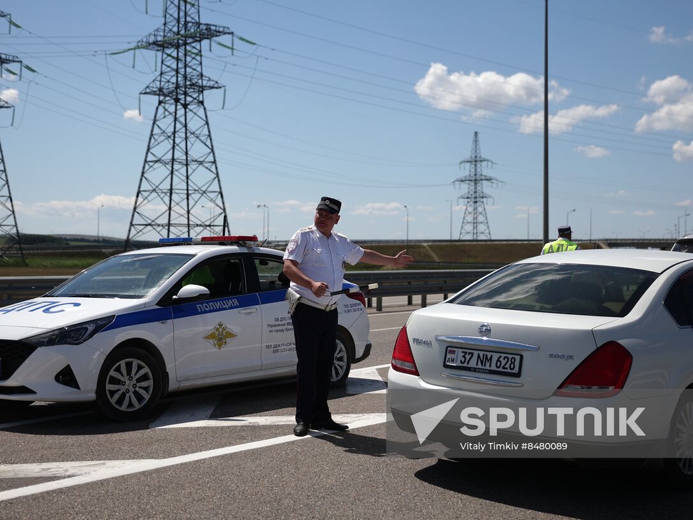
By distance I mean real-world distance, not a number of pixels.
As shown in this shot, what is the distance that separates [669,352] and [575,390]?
696 mm

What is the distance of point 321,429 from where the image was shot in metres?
6.66

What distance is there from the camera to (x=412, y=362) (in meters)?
5.30

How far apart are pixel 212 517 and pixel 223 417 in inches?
110

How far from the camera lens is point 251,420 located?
703 centimetres

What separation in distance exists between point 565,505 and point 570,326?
40.2 inches

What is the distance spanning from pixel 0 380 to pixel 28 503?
2.26 metres

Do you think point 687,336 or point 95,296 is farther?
point 95,296

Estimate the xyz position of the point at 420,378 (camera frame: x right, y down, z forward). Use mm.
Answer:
(467, 749, 5211)

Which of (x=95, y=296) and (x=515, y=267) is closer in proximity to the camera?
(x=515, y=267)

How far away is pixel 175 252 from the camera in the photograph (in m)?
8.13

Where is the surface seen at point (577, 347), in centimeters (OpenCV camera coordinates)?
(128, 49, 456)

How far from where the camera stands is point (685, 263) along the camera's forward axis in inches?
218

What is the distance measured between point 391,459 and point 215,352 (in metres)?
2.55

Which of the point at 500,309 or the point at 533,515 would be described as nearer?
the point at 533,515

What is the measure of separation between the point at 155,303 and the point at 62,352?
0.98m

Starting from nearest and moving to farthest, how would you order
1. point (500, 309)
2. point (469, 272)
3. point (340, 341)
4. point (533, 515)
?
1. point (533, 515)
2. point (500, 309)
3. point (340, 341)
4. point (469, 272)

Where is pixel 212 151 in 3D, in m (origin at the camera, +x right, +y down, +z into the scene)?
(-7.69, -6.26, 47.55)

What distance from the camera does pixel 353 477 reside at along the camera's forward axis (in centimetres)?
521

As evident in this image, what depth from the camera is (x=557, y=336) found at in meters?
4.64

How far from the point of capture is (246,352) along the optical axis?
26.1 ft

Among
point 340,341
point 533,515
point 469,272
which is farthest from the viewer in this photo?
point 469,272

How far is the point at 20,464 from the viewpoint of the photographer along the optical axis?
547cm
